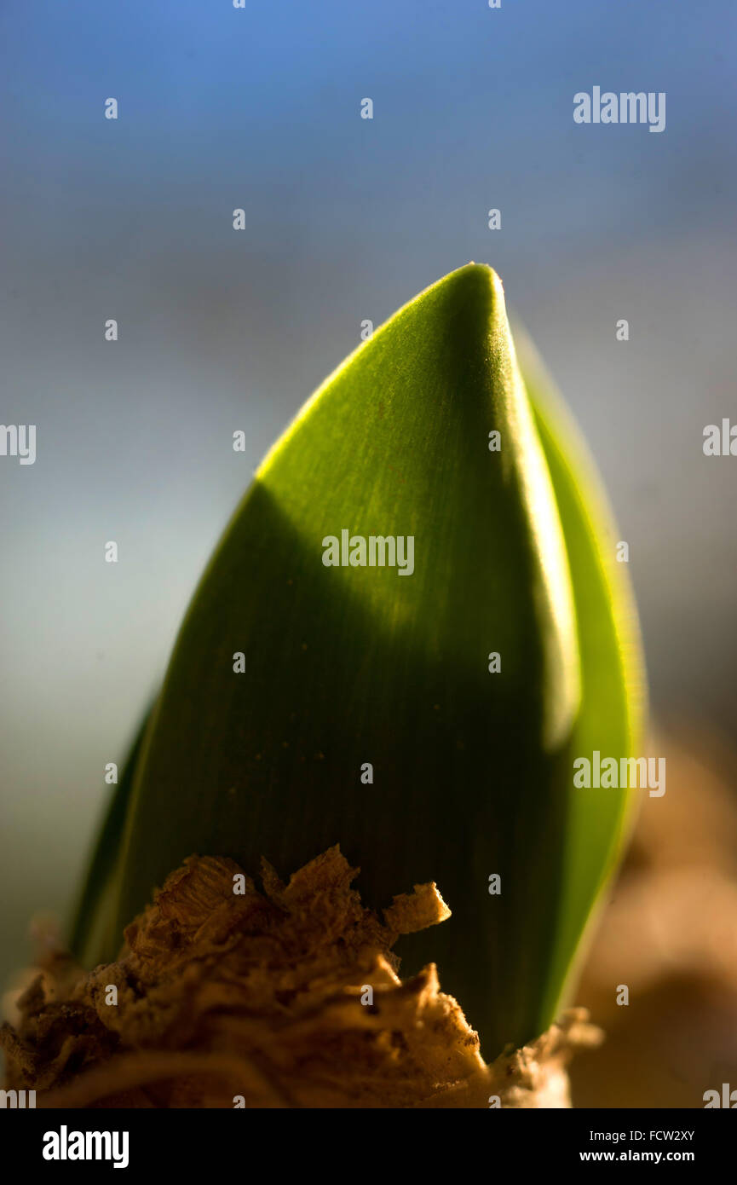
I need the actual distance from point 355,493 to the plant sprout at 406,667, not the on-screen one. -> about 0.009 m
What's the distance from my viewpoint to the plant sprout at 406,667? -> about 0.053 m
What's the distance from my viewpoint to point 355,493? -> about 0.053 m
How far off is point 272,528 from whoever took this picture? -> about 0.054 m
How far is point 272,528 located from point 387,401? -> about 0.009 m
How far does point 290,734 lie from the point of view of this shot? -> about 0.053 m
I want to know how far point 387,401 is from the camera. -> about 0.054 m
